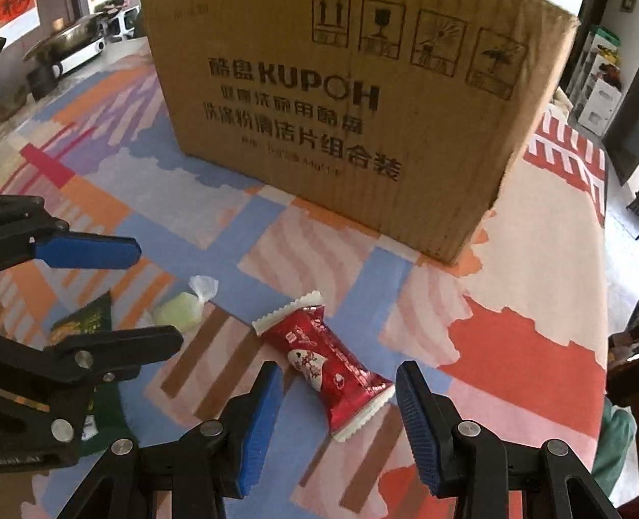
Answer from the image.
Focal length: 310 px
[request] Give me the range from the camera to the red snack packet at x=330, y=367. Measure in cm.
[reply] The red snack packet at x=330, y=367 sits about 12.2 centimetres away.
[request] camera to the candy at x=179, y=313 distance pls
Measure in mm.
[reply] The candy at x=179, y=313 sits about 145 millimetres away.
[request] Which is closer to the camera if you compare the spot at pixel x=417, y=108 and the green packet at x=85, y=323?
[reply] Going with the spot at pixel x=417, y=108.
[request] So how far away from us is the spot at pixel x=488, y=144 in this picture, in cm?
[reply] About 10.4 centimetres.
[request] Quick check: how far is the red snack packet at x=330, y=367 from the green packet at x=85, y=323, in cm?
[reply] Just about 14.1 centimetres.
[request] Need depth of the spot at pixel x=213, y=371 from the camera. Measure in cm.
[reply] Estimated at 13.8 centimetres.
